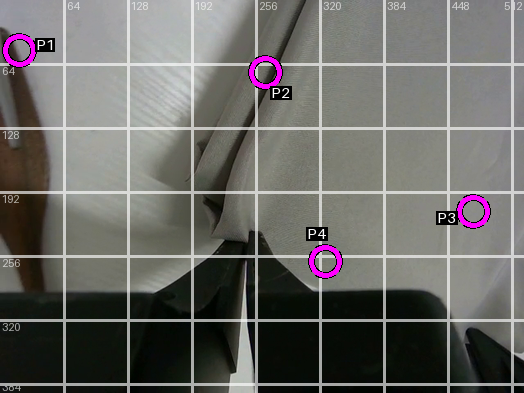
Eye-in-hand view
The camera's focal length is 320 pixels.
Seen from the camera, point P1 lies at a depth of 99 millimetres.
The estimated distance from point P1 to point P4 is 165 millimetres.
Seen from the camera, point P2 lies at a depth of 137 millimetres.
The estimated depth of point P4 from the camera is 188 millimetres.
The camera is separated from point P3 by 258 millimetres.
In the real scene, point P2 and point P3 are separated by 218 millimetres, point to point.
